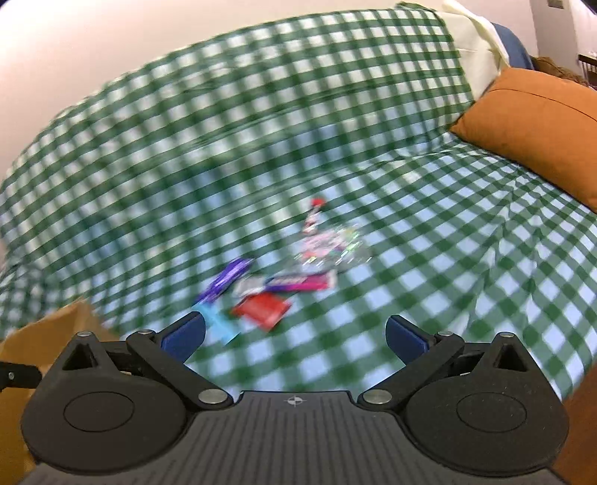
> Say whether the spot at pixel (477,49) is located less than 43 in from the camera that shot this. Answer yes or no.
yes
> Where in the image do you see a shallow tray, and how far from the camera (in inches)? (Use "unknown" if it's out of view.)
unknown
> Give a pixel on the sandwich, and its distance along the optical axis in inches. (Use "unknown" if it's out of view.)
unknown
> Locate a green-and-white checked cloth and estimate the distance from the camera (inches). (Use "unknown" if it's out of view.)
(410,283), 15.0 in
